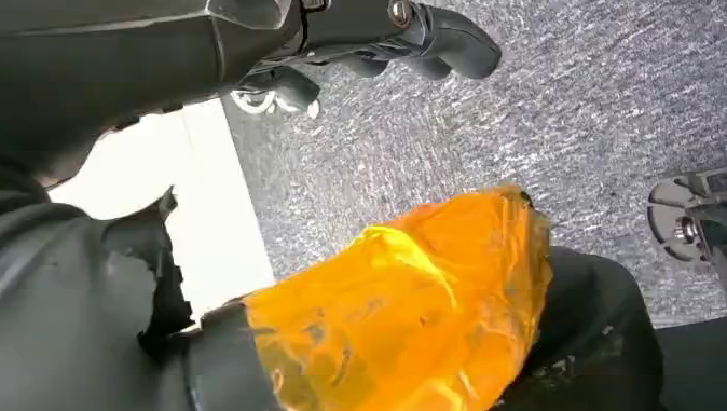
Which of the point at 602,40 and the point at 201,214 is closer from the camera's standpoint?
the point at 602,40

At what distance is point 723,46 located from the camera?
1.354ft

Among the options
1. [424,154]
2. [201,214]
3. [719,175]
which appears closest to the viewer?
[719,175]

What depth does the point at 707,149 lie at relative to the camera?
446 mm

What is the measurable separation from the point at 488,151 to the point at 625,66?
0.632ft

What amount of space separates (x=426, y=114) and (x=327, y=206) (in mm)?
296

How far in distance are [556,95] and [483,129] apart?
106 millimetres

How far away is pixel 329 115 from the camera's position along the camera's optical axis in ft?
2.613

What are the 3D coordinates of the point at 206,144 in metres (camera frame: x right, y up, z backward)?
(-0.338, 0.133, -1.010)

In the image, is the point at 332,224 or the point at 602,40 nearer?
the point at 602,40

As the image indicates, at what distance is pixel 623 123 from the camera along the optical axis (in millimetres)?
491

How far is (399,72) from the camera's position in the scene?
0.671 metres

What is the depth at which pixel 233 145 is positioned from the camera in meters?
1.034

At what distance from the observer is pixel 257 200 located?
40.67 inches

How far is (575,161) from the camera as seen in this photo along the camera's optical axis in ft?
1.768

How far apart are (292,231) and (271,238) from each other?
0.090 m

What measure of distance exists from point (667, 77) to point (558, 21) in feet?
0.422

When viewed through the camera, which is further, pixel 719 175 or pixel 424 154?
pixel 424 154

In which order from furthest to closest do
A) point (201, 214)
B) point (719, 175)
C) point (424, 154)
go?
point (201, 214) → point (424, 154) → point (719, 175)

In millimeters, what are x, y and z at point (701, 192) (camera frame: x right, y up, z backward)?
(330, 12, -439)

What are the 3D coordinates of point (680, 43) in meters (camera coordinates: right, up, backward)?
(0.308, 0.157, -0.434)

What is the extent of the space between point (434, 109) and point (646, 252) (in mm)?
322

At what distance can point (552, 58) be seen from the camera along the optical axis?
1.707 ft
